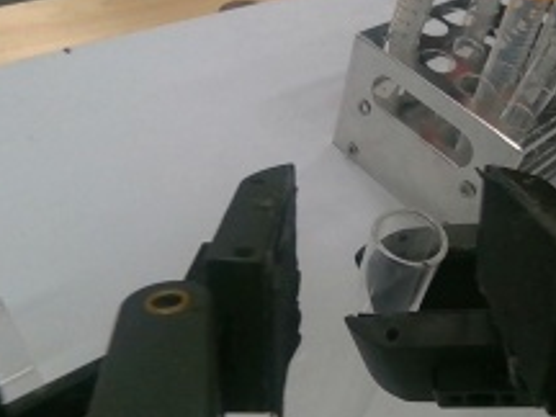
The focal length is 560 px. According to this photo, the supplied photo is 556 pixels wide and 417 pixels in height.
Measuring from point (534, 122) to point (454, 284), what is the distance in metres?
0.15

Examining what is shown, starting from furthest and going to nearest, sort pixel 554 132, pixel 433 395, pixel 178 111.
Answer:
pixel 178 111, pixel 554 132, pixel 433 395

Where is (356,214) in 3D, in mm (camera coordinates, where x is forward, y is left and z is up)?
(291, -42, -3)

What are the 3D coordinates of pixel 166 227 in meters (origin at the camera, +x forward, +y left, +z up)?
(0.275, 0.053, -0.009)

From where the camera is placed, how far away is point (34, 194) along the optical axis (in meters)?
0.28

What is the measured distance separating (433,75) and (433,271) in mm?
167

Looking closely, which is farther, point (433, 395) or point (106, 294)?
point (106, 294)

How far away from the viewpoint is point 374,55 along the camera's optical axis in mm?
270

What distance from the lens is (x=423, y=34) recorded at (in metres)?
0.28

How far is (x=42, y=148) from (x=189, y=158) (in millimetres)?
75

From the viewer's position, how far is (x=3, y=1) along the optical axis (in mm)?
1661

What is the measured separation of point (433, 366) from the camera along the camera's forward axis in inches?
3.74

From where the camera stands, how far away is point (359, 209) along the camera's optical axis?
29.3 centimetres

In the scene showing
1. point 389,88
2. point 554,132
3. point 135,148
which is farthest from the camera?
point 135,148

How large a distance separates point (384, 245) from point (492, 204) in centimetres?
2.7

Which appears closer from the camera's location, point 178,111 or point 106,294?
point 106,294

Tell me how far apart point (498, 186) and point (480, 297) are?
35 mm

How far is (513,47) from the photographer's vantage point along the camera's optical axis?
24.5cm

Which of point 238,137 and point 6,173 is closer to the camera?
point 6,173

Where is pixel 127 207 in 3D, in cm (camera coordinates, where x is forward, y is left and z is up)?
(28.2, 7.3, 0.1)

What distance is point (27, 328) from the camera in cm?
23.4

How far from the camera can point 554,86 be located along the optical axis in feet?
0.82
